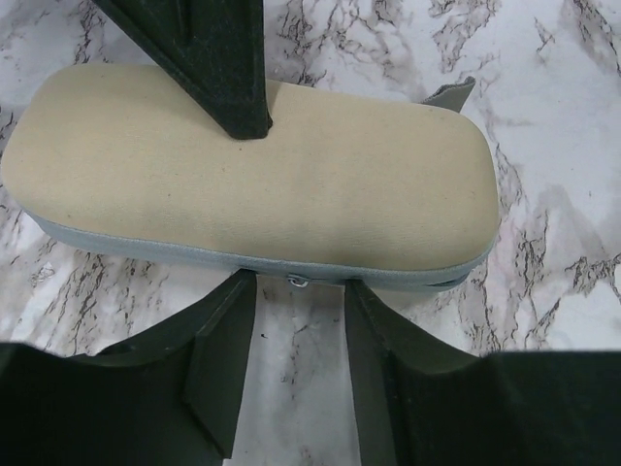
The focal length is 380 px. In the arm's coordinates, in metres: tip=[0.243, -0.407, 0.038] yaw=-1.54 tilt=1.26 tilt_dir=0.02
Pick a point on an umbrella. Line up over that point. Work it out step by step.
Umbrella: pixel (252, 184)
Going straight down, the gripper lands at: (296, 285)
Offset right in the image ≈ -0.014 m
Offset up in the image ≈ 0.023 m
Image right, in the arm's axes = (cos(yaw), sin(yaw)) = (cos(-1.54), sin(-1.54)) = (0.031, -1.000)
Image up, in the arm's axes = (-sin(yaw), cos(yaw)) = (1.000, 0.031)
Move = offset right × image right + offset up × image up = -0.014 × (0.031, -1.000) + 0.023 × (1.000, 0.031) = (0.023, 0.015) m
Target = tip + move = (0.243, -0.407) + (0.023, 0.015) = (0.266, -0.392) m
Distance to move = √(0.023² + 0.015²) = 0.027 m
Lined up before moving (within 0.02 m)? 0.027 ≥ 0.02, so no
